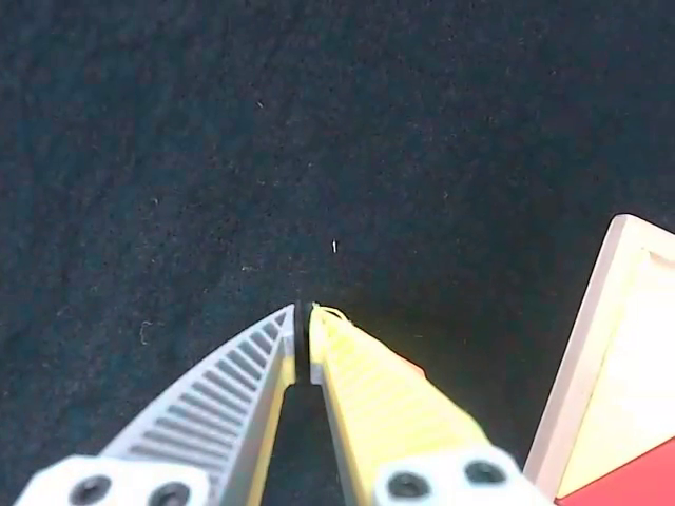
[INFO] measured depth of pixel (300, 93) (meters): 0.173
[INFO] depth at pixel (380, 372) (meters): 0.106
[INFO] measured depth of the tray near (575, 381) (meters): 0.177
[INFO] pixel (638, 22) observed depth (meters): 0.192
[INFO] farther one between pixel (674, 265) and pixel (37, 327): pixel (674, 265)
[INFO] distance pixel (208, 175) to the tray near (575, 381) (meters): 0.152
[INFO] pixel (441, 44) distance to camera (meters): 0.181
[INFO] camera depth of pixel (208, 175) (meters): 0.167
